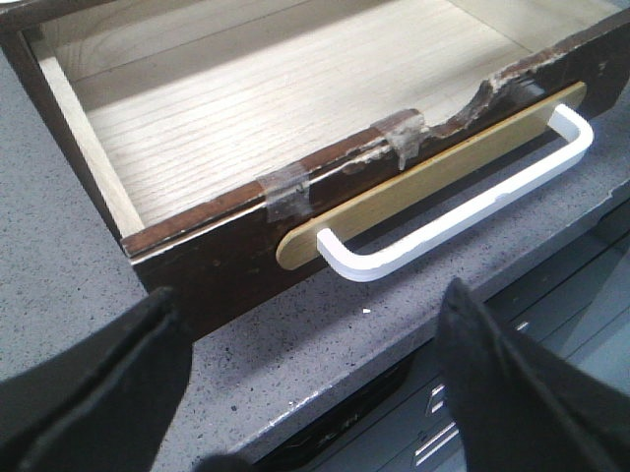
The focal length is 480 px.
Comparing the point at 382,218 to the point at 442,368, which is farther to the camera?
the point at 382,218

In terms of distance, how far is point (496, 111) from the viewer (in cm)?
23.7

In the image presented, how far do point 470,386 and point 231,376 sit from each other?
261mm

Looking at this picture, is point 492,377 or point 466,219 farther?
point 466,219

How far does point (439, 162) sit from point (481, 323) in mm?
148

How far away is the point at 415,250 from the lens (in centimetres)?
21.5

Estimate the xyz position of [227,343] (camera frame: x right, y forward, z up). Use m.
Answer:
(-0.063, 0.347, -0.093)

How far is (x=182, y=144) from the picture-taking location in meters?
0.310

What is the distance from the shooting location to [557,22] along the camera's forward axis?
33.1 centimetres

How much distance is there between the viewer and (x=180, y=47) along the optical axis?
0.373 m

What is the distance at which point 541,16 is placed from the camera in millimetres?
340

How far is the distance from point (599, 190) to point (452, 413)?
37.9 centimetres

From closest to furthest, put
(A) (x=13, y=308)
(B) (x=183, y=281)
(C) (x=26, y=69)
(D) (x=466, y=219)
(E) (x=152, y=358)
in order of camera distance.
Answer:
(E) (x=152, y=358) → (B) (x=183, y=281) → (D) (x=466, y=219) → (C) (x=26, y=69) → (A) (x=13, y=308)

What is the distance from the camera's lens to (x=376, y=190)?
0.724ft

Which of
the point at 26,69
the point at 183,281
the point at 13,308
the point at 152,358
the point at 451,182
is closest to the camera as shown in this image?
the point at 152,358

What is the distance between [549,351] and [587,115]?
0.264m

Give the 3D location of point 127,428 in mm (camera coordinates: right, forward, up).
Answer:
(-33, 86, -38)

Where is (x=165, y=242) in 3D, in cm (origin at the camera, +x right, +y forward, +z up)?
(-5.4, 17.6, -1.0)

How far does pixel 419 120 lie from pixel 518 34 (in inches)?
8.13

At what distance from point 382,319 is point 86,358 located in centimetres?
28.9

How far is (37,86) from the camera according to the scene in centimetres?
28.2

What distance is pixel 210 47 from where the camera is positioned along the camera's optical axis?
0.372 metres

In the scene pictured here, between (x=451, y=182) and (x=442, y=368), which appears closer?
(x=442, y=368)
